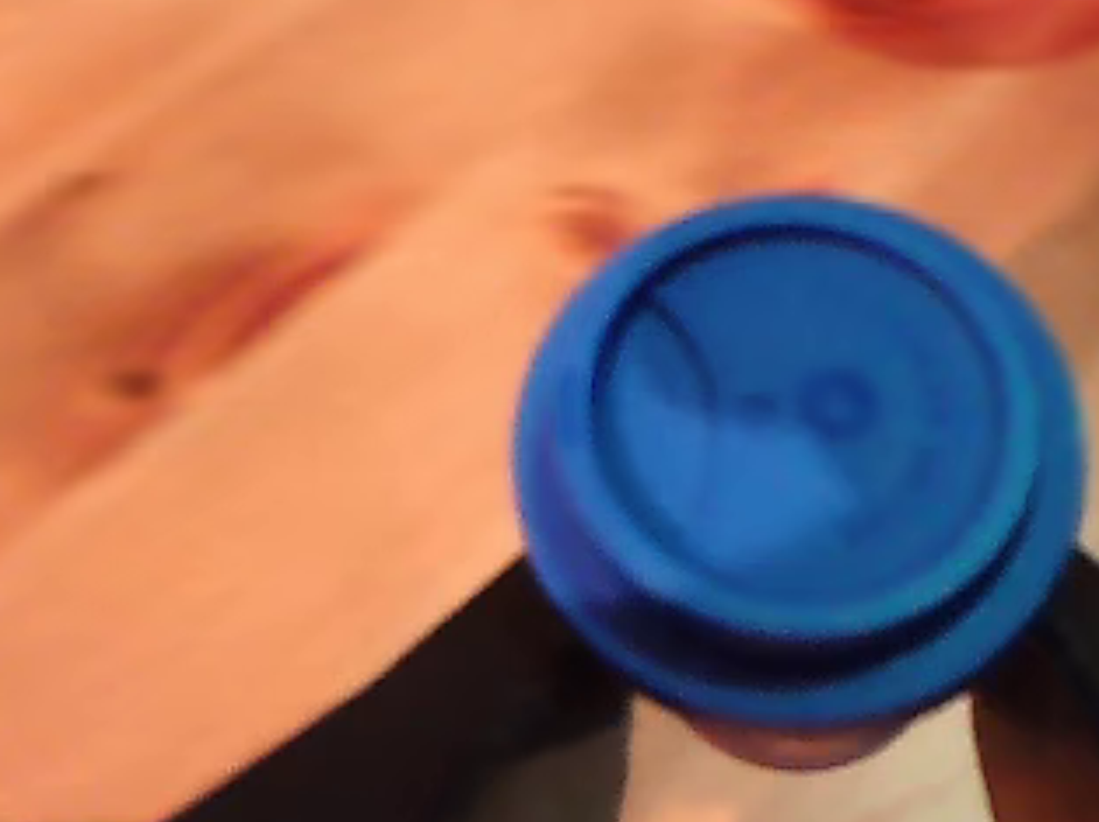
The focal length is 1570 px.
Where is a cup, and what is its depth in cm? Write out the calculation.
Position in the image: (799, 428)
Edge pixels: (604, 656), (993, 268)
Apparent span = sqrt((993 - 604)**2 + (656 - 268)**2) = 549 px
Physical span ~ 3.4 cm
Distance from the camera = focal length * physical span / apparent span = 1570 * 3.4 / 549 = 9.7 cm
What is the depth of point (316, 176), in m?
0.249
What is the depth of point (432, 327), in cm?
23.3
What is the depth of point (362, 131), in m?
0.254
